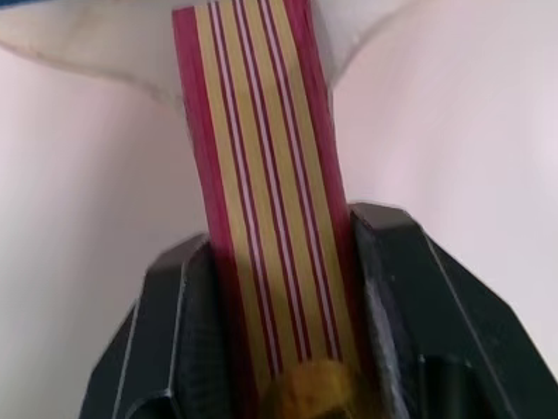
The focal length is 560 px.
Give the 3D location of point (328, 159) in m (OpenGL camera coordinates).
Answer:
(0.008, 0.008, -0.089)

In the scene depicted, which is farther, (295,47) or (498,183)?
(498,183)

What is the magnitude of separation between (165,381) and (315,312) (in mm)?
29

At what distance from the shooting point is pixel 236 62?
0.301 feet

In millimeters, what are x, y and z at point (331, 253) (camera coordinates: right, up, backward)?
(8, -7, -86)

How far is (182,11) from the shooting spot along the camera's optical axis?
0.306ft

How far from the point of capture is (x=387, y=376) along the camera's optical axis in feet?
0.241

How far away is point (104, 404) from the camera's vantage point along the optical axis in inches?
2.44

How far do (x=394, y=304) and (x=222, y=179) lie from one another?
0.034m

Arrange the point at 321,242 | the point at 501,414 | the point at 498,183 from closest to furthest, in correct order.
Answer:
the point at 501,414 → the point at 321,242 → the point at 498,183

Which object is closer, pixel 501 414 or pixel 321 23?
pixel 501 414

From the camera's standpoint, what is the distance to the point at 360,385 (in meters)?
0.081

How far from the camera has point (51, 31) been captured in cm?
10.0

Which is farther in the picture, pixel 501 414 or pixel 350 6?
pixel 350 6

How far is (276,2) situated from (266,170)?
30mm

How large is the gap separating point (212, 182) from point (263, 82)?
0.019 m

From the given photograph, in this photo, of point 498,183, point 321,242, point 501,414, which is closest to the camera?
point 501,414

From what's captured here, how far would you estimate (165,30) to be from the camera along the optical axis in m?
0.099

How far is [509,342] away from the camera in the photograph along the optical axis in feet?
0.214

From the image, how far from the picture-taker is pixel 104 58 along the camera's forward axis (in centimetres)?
9.9

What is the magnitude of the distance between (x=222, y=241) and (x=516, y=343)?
0.140 ft

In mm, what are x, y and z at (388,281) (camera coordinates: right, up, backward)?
(14, -9, -71)

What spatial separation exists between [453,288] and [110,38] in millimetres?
73
